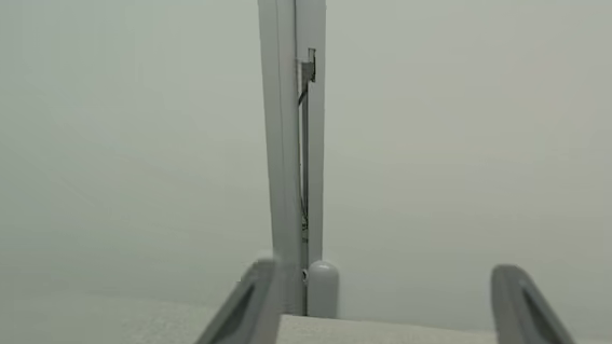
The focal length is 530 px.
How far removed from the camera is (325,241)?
662 mm

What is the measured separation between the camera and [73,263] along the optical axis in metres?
0.754

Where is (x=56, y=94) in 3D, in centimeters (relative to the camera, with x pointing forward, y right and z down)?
(65.9, -27.5, -8.4)

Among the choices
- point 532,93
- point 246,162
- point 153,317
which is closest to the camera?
point 153,317

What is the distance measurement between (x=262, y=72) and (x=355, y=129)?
0.114 m

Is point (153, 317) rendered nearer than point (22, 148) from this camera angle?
Yes

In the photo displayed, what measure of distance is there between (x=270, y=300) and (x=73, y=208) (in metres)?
0.684

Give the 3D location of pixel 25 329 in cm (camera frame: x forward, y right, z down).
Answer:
(38.6, -19.3, 11.0)

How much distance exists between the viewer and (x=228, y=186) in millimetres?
659

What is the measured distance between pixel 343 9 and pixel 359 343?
34.2 cm

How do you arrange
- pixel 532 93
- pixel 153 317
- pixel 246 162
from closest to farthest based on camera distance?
1. pixel 153 317
2. pixel 532 93
3. pixel 246 162

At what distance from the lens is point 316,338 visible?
1.213 feet

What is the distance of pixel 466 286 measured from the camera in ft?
2.102

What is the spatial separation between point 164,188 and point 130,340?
1.069 feet

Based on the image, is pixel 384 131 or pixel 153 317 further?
pixel 384 131

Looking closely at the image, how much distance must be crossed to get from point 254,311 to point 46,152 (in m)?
0.671

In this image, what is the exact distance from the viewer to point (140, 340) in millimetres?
370

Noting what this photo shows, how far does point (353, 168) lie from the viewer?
2.024 ft

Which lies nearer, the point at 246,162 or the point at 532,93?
the point at 532,93

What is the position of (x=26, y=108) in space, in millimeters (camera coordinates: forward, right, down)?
(674, -315, -69)

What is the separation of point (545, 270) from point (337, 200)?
0.886ft

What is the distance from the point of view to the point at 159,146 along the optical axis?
2.157 ft

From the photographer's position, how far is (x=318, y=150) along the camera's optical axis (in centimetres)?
61.9
